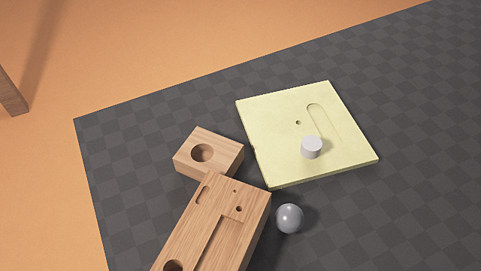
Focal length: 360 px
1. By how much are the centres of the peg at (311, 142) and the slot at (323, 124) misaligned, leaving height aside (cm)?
6.1 cm.
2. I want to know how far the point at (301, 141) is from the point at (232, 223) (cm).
17.5 cm.
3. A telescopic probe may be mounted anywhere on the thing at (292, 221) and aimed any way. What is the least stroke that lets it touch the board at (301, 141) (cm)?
3.8 cm.
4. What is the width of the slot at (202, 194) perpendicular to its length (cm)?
1.0 cm.
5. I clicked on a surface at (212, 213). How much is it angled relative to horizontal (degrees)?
0°.
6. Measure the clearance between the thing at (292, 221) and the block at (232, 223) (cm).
1.0 cm.
